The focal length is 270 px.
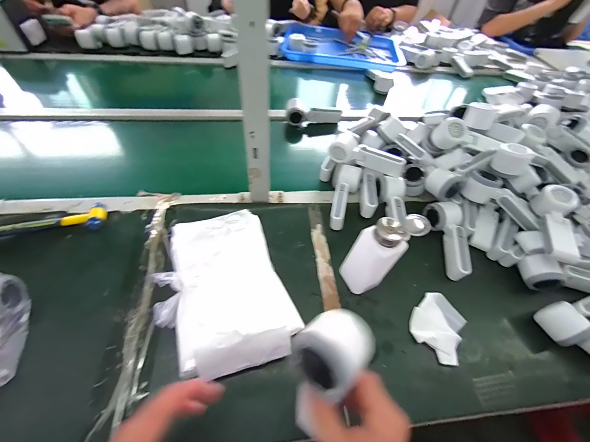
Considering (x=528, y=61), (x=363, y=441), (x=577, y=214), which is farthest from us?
(x=528, y=61)

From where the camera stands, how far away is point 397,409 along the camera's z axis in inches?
9.83

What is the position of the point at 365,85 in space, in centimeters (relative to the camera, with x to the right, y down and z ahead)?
(27.8, -53.9, 106.8)

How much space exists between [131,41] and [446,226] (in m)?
1.263

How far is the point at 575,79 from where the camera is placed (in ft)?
3.332

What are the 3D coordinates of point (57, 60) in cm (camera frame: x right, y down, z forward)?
(-88.8, -60.1, 100.7)

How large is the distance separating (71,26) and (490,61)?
1.587m

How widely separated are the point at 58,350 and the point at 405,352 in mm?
589

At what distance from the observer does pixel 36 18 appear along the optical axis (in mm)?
944

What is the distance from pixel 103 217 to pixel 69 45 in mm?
902

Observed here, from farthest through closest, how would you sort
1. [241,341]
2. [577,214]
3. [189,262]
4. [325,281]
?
[577,214] > [325,281] > [189,262] > [241,341]

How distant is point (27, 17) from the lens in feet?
3.013

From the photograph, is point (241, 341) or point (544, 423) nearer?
point (241, 341)

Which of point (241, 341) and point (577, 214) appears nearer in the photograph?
point (241, 341)

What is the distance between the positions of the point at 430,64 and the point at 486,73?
26.6 cm

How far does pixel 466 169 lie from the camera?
567 millimetres

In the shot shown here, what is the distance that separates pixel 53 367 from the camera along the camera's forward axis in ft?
1.501

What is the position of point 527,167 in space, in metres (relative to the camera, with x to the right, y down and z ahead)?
(0.470, -0.109, 0.545)

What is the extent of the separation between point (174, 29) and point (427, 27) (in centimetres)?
102.3

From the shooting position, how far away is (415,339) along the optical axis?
447 millimetres

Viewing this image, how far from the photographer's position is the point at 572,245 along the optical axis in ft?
1.565

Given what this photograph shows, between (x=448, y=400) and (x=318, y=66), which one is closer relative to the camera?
(x=448, y=400)

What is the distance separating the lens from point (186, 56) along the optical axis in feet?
3.330
